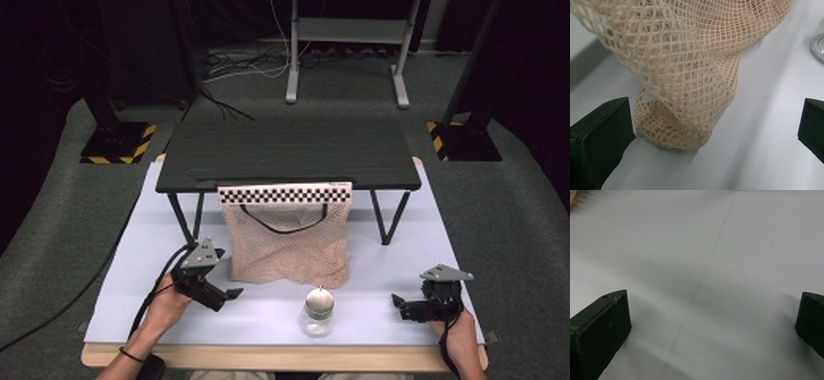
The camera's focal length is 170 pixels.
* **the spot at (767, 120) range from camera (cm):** 16.2
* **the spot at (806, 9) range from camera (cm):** 24.7
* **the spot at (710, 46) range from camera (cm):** 20.1
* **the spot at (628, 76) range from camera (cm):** 20.3
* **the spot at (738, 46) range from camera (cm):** 19.9
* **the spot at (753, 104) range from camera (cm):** 17.2
